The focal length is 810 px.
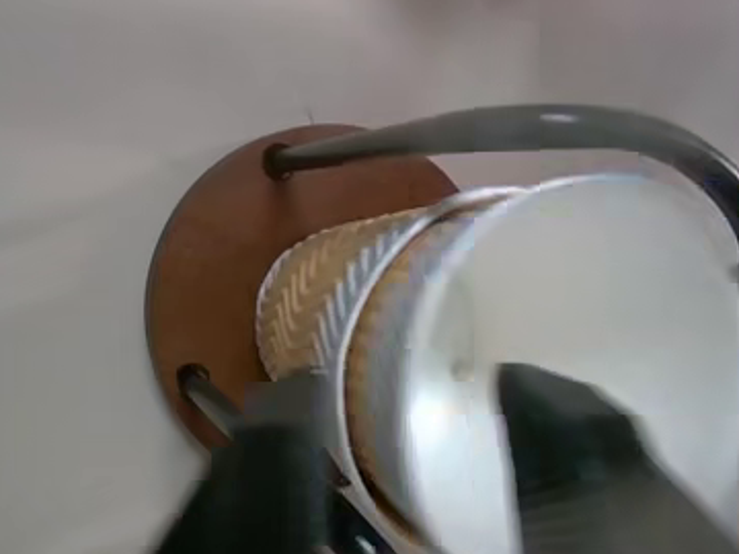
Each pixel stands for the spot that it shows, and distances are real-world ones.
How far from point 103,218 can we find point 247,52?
0.196ft

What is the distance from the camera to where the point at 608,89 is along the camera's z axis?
0.274m

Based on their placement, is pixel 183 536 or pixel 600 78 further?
pixel 600 78

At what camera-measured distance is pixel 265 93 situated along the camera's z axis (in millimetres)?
227

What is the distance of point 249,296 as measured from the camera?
223mm

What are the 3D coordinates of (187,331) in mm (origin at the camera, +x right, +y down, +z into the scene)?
(-49, 15, 217)

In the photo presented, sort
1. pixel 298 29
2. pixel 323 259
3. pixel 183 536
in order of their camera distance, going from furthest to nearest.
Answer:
pixel 298 29
pixel 323 259
pixel 183 536

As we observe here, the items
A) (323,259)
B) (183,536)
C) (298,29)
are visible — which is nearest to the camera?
(183,536)

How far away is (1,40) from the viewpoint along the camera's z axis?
198 mm

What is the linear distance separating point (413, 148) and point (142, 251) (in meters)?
0.102

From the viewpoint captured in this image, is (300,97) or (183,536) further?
(300,97)

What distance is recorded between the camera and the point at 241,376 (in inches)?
8.80

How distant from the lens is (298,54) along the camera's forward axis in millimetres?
230

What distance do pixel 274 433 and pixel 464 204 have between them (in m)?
0.070

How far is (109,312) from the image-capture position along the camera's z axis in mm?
214

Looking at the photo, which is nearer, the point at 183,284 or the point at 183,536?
the point at 183,536

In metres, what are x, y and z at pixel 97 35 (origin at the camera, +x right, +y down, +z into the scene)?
(-0.069, -0.061, 0.207)

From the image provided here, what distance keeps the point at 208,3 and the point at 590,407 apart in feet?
0.565

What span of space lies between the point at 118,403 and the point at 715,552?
0.586 ft

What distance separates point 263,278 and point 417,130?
3.74 inches

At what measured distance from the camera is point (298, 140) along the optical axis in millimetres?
228

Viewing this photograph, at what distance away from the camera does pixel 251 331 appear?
0.733 ft

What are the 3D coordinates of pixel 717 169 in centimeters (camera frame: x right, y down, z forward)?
(5.1, -1.5, 12.1)
